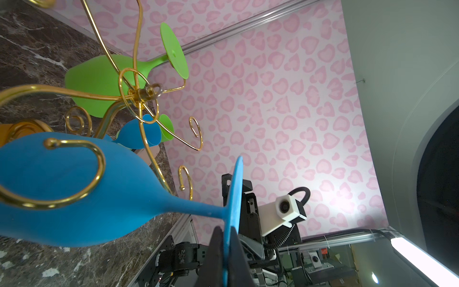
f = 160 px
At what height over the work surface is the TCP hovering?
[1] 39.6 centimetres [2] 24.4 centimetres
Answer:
1
